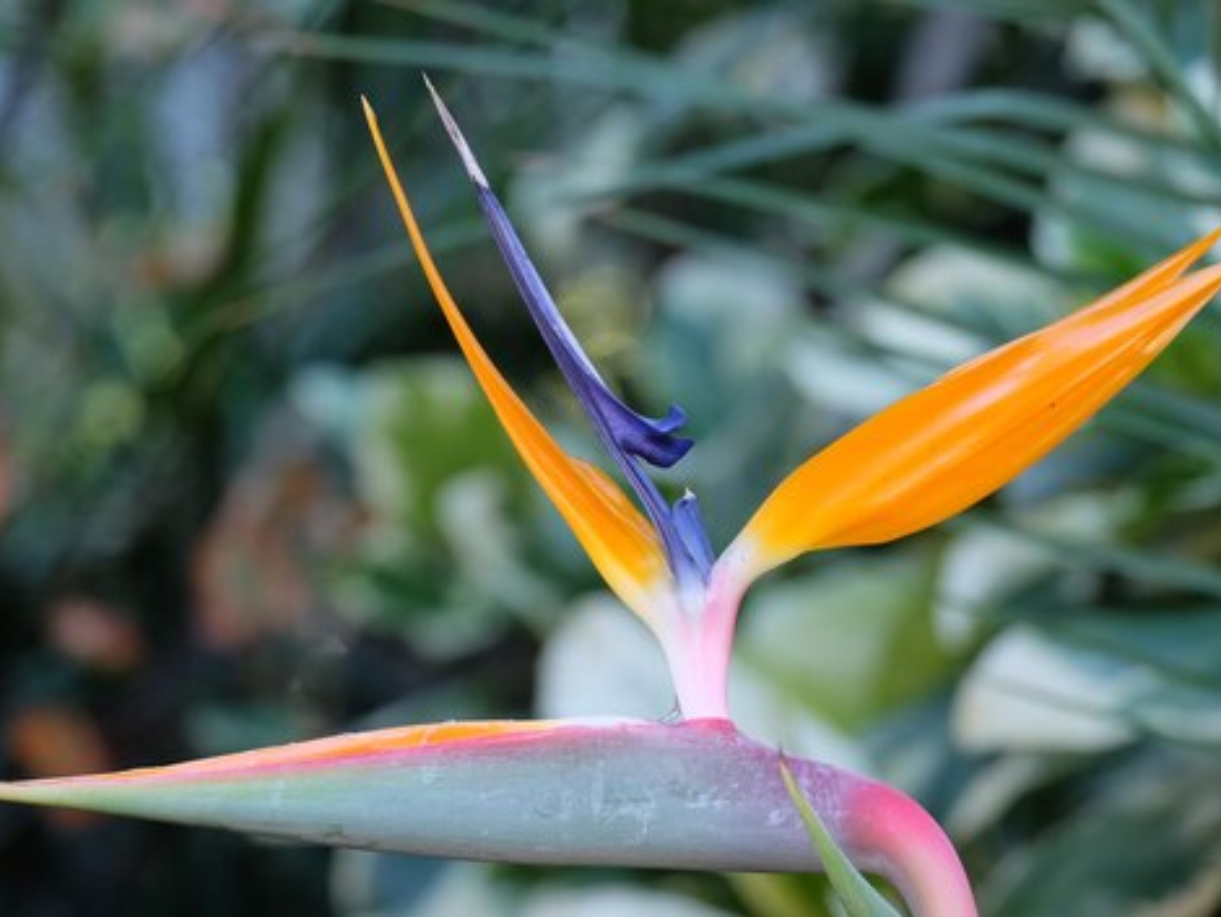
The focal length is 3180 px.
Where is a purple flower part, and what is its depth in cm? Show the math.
Location: (593, 388)
Edges: (427, 81), (707, 570)
Size in pixels = sqrt((707 - 427)^2 + (570 - 81)^2) = 563 px
True size ≈ 9.8 cm
Distance from the camera = focal length * true size / size in pixels = 3180 * 9.8 / 563 = 55.4 cm
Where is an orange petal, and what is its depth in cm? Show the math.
Location: (541, 453)
Edges: (365, 100), (650, 619)
Size in pixels = sqrt((650 - 365)^2 + (619 - 100)^2) = 592 px
True size ≈ 10.1 cm
Distance from the camera = focal length * true size / size in pixels = 3180 * 10.1 / 592 = 54.3 cm
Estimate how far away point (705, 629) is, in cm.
54.0
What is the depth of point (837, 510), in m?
0.521
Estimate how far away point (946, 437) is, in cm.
50.9
